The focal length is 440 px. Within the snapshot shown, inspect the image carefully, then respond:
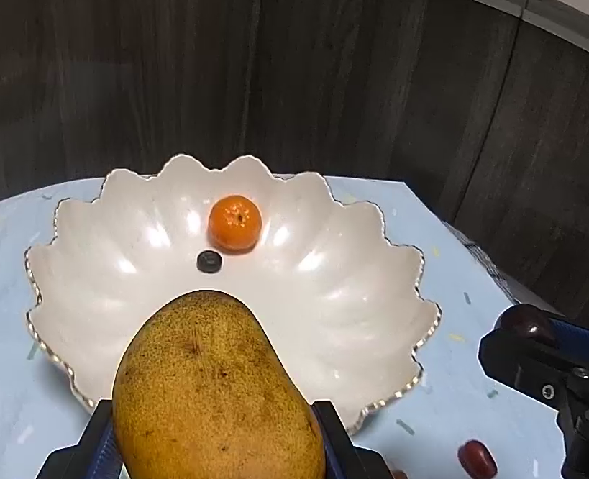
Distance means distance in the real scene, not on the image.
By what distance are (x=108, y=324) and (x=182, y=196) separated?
0.454ft

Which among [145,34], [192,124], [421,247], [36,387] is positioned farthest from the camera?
[192,124]

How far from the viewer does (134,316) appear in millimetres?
312

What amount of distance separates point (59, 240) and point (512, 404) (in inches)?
14.91

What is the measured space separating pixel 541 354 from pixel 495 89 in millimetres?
425

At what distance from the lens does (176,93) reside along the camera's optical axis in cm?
60.0

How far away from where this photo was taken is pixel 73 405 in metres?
0.25

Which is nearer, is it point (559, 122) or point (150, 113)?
point (559, 122)

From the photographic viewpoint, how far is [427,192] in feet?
1.92

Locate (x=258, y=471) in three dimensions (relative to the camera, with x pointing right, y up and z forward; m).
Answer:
(-0.006, -0.046, 0.079)

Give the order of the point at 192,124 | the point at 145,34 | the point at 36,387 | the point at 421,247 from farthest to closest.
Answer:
the point at 192,124 → the point at 145,34 → the point at 421,247 → the point at 36,387

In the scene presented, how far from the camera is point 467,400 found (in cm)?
31.3

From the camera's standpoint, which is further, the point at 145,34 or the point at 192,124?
the point at 192,124

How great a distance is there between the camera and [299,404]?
98mm

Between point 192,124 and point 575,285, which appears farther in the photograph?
point 192,124

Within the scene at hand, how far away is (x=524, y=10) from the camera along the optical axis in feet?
1.33

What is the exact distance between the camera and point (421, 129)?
557 millimetres

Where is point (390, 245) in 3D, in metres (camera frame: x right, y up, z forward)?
(0.079, -0.004, 0.358)

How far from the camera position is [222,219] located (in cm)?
37.1

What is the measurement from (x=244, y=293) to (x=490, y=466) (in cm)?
23.4

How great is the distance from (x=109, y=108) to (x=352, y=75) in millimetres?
329

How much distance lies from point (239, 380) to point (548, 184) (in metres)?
0.50

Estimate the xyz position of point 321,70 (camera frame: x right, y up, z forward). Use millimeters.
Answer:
(46, 247, 618)
